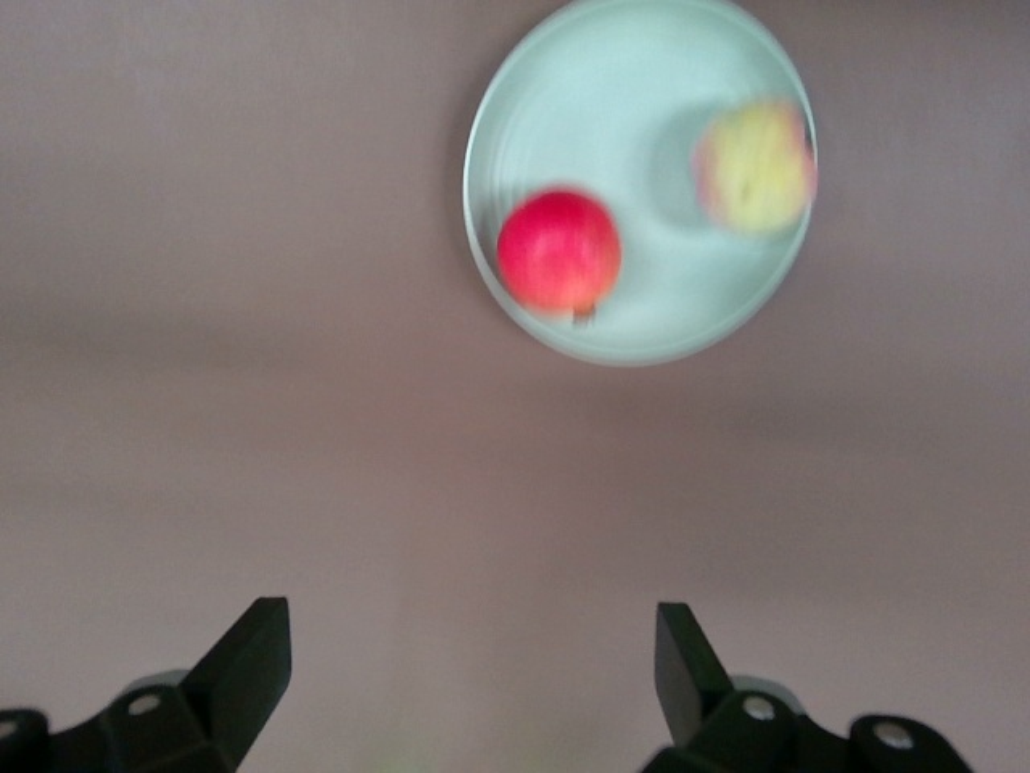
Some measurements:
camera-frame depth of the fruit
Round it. 37 cm
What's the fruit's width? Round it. 8 cm
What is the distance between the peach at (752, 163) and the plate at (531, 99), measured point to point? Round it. 14 cm
